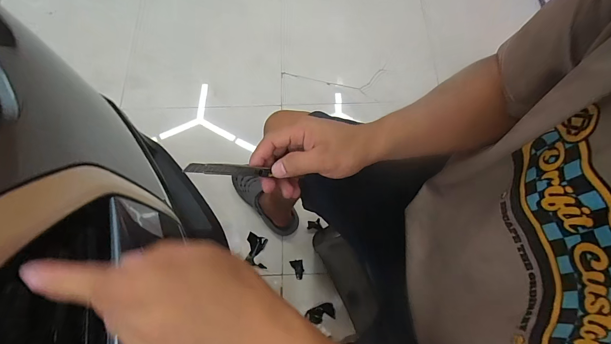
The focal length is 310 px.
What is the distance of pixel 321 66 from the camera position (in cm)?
136.4

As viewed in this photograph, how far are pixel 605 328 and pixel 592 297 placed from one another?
2.2 centimetres

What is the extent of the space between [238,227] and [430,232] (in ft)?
2.326

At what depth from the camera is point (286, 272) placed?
0.950 metres

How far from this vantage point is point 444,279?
0.360 m

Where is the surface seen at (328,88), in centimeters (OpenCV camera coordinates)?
(8.3, -30.3, 114.1)

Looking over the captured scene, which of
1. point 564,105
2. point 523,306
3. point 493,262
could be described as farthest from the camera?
point 493,262

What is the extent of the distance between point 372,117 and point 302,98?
10.30 inches

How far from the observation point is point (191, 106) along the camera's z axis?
47.85 inches

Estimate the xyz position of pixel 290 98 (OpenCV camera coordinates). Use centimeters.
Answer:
(-5.6, -27.0, 114.8)

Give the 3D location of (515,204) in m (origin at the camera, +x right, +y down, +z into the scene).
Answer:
(0.189, 0.029, 0.281)

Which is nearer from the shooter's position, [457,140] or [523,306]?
[523,306]

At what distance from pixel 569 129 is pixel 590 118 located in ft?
0.054

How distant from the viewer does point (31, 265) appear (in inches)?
7.35

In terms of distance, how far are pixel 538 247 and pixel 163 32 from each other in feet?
4.229

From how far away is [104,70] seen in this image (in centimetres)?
116.5

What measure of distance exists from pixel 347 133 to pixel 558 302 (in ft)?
0.718

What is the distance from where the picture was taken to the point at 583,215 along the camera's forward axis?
0.233 meters

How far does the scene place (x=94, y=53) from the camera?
1.167 metres

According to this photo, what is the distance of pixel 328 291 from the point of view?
925mm

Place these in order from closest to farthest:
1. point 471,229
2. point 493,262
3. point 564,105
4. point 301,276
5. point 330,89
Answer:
point 564,105, point 493,262, point 471,229, point 301,276, point 330,89

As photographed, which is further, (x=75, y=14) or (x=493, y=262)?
(x=75, y=14)

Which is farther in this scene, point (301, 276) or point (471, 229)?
point (301, 276)
